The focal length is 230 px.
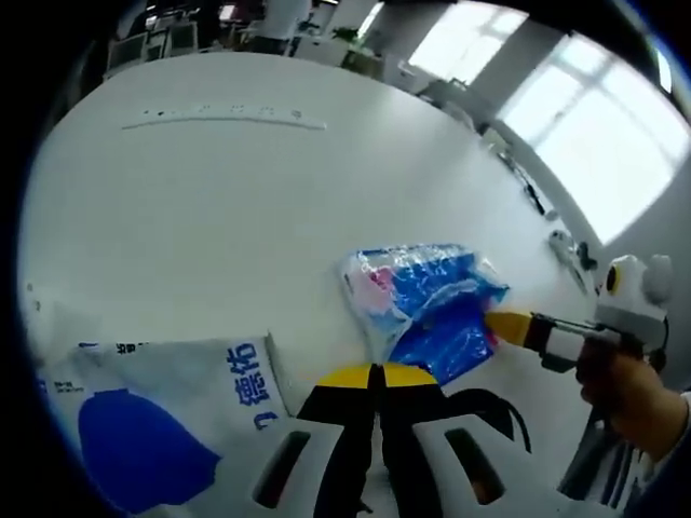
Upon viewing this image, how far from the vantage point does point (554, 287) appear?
1.162 ft

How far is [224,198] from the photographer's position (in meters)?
0.142

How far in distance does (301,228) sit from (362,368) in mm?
106

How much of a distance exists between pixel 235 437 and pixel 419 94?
2.786 metres

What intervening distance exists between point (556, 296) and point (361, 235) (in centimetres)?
41.9

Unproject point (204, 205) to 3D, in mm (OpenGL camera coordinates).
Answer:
(-118, 44, -132)

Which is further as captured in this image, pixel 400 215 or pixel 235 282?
pixel 400 215

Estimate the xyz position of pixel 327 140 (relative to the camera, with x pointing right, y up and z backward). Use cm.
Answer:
(-4.7, 14.9, -24.1)

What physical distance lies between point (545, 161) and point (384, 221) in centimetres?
226.8

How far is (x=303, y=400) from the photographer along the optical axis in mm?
103

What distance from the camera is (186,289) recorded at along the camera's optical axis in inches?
3.98

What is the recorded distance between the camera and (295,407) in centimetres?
9.8

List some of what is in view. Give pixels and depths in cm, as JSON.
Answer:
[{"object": "long white strip", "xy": [222, 113], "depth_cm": 19.4}, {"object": "blue plastic-wrapped package", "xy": [427, 303], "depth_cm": 14.7}, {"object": "white table", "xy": [216, 237], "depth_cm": 12.5}]

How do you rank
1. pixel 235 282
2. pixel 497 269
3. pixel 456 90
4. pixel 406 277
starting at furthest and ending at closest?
pixel 456 90 > pixel 497 269 > pixel 406 277 > pixel 235 282

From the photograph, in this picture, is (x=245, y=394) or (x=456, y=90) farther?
(x=456, y=90)

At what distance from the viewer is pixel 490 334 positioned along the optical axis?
0.175 meters

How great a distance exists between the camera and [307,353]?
11.7cm

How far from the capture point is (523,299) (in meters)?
0.256
